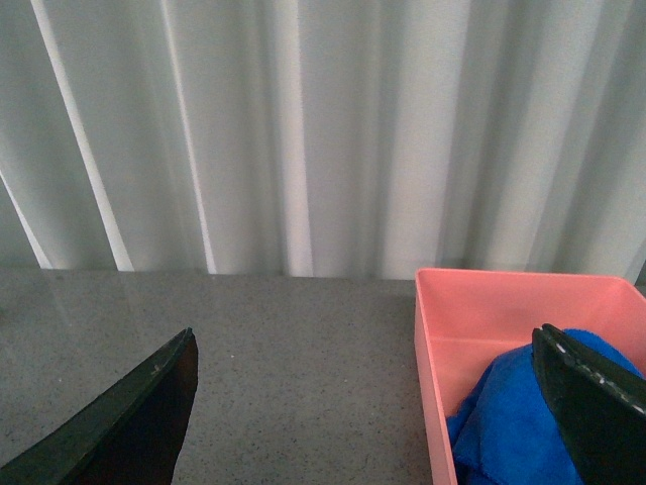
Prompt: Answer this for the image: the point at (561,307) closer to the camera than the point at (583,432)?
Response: Nope.

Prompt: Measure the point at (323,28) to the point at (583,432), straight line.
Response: 51 cm or so.

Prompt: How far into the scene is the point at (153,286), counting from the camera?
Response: It's 65 cm away.

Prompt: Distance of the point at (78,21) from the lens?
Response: Looks like 50 cm.

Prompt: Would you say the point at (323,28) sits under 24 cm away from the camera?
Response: Nope.

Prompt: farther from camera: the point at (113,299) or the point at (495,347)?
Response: The point at (113,299).

